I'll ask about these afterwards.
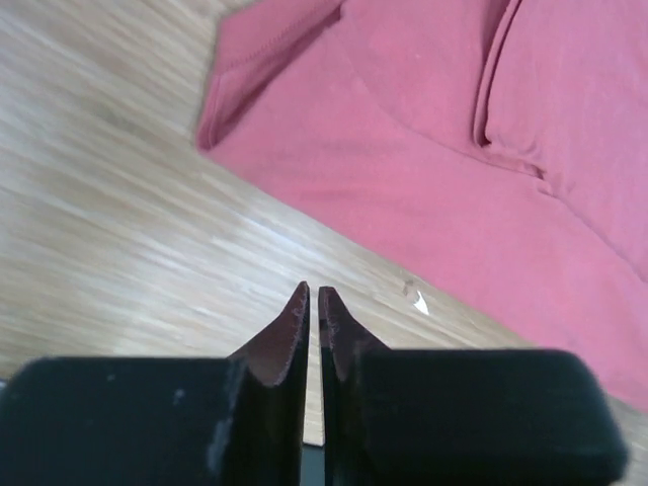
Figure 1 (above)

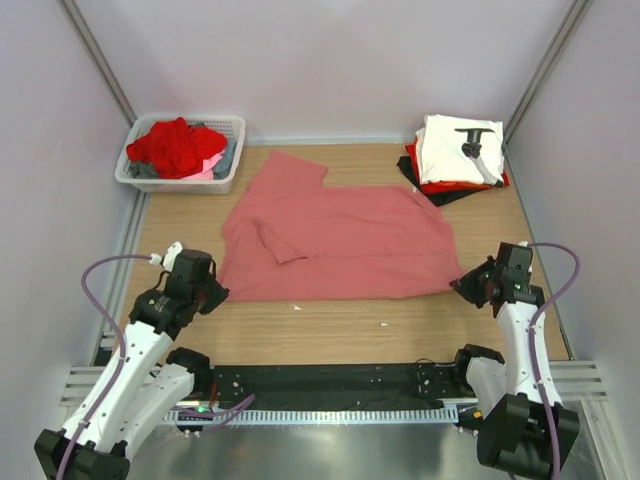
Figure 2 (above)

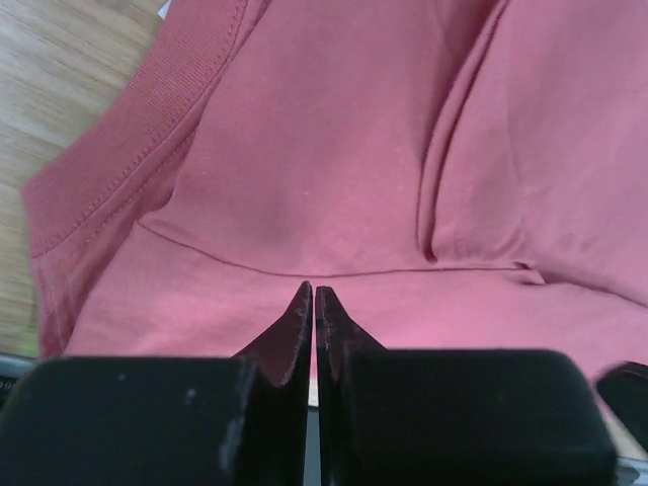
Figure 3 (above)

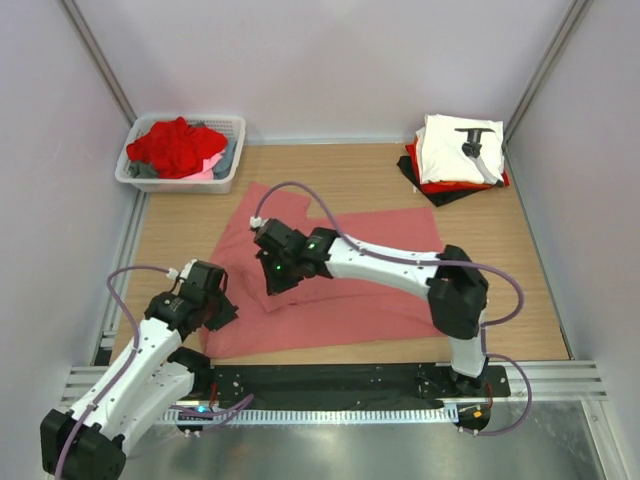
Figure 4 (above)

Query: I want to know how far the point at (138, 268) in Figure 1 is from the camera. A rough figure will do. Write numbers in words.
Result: Twenty-two centimetres.
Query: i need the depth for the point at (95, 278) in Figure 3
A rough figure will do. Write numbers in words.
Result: Sixteen centimetres.
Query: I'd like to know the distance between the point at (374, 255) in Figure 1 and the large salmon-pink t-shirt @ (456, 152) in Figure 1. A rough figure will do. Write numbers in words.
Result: Nine centimetres.
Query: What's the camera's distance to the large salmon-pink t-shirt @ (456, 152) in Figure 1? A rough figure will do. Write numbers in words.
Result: Twenty-eight centimetres.
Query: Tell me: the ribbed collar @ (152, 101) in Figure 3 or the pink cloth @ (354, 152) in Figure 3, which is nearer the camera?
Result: The ribbed collar.
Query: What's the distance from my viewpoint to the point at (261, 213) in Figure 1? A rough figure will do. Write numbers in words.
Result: Twenty-four centimetres.
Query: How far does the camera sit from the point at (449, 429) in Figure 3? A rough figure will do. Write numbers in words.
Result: Three centimetres.
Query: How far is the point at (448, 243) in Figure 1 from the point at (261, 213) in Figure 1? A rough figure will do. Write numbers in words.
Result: Fifteen centimetres.
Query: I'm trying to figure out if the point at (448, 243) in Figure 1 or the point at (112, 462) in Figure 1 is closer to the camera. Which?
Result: The point at (112, 462) in Figure 1.
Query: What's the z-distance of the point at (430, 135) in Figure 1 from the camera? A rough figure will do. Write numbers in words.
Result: Twenty-seven centimetres.
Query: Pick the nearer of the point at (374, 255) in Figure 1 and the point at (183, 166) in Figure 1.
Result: The point at (183, 166) in Figure 1.
